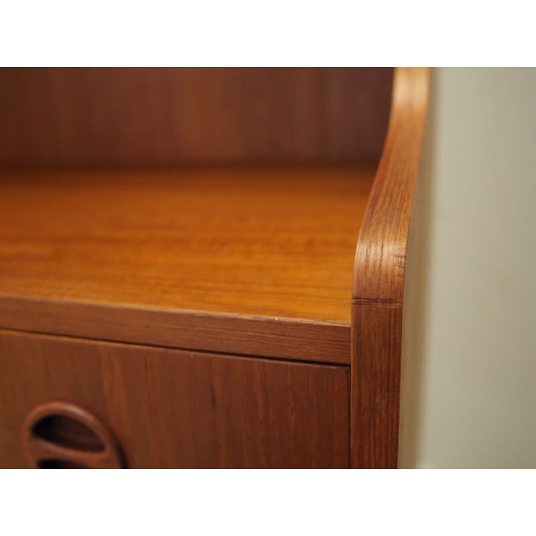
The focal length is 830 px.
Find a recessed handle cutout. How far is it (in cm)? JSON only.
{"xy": [70, 438], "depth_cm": 41.5}
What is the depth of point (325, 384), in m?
0.34
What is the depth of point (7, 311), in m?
0.38
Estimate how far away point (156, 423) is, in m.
0.38
